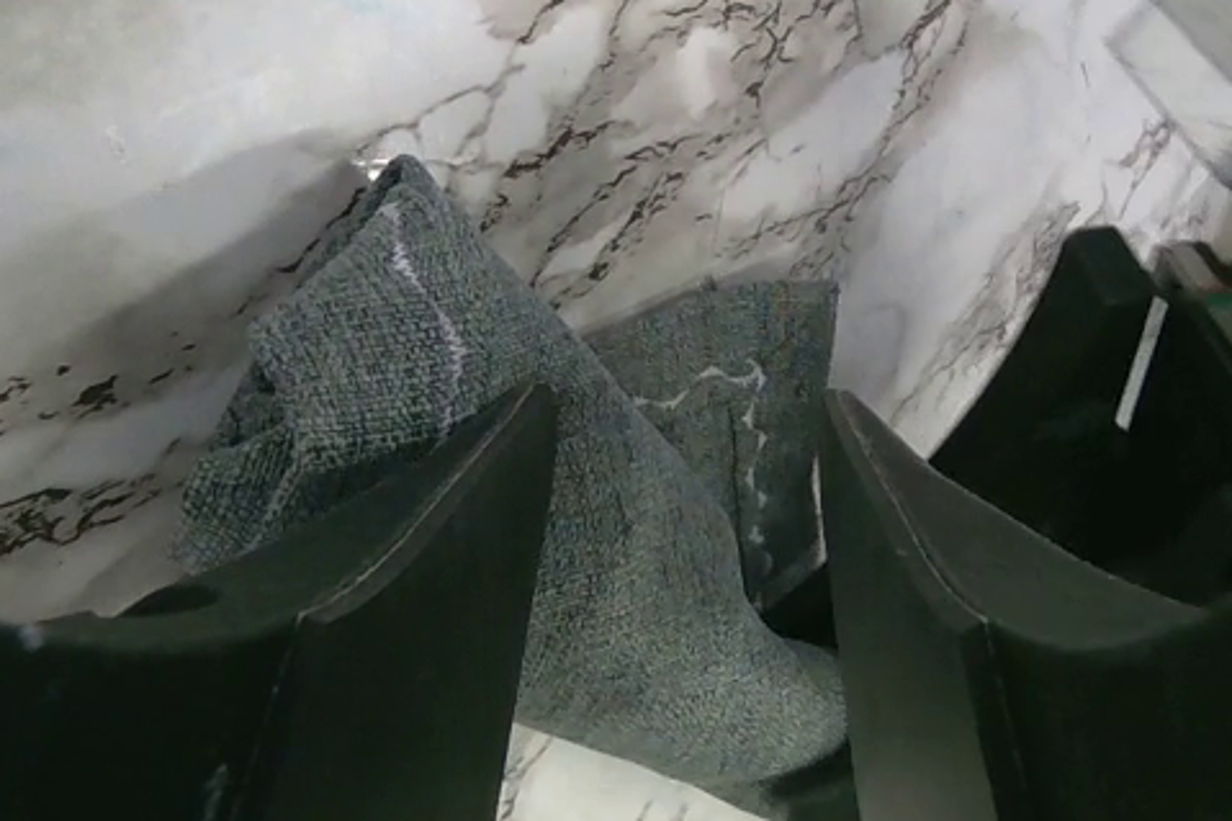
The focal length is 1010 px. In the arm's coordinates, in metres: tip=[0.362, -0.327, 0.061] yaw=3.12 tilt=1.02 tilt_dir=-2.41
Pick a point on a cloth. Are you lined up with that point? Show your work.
Cloth: at (405, 325)
Spot straight below the gripper: (549, 369)
Error right in the picture: about -0.029 m
Error up in the picture: about 0.014 m
Picture right, in the arm's axes = (cos(yaw), sin(yaw)) = (cos(3.12), sin(3.12)) = (-1.000, 0.022)
Picture up, in the arm's axes = (-sin(yaw), cos(yaw)) = (-0.022, -1.000)
Move = error right * picture right + error up * picture up = -0.029 * (-1.000, 0.022) + 0.014 * (-0.022, -1.000) = (0.029, -0.015) m
Target = tip + move = (0.362, -0.327) + (0.029, -0.015) = (0.391, -0.342) m
Distance to move = sqrt(0.029^2 + (-0.015)^2) = 0.033 m
Lined up (within 0.02 m)? 0.033 >= 0.02, so no
